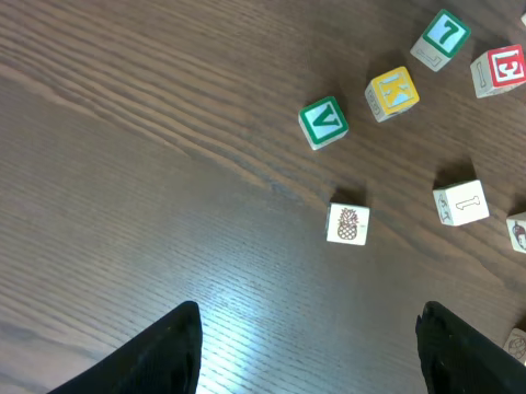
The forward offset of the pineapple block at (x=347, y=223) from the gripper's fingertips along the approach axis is 0.168 m.
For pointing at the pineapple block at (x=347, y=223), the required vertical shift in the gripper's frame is down.
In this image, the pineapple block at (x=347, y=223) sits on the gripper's right.
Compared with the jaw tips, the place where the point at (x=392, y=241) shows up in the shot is higher.
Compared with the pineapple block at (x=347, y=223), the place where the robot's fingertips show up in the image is lower.
